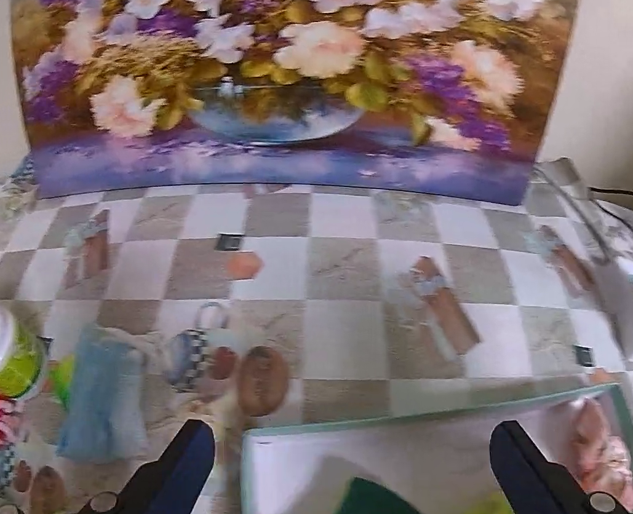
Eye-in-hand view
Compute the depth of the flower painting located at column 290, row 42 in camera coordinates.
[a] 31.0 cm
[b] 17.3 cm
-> a
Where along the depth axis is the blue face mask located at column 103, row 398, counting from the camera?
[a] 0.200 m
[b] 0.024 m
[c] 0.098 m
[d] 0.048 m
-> a
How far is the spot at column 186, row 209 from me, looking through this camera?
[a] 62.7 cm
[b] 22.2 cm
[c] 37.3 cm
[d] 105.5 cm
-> c
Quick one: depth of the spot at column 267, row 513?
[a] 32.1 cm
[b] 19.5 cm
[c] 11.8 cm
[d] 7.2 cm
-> b
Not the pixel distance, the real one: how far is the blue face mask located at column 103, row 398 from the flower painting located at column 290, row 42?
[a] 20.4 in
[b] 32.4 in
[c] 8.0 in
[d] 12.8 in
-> d
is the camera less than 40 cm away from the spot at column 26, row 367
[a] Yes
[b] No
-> a
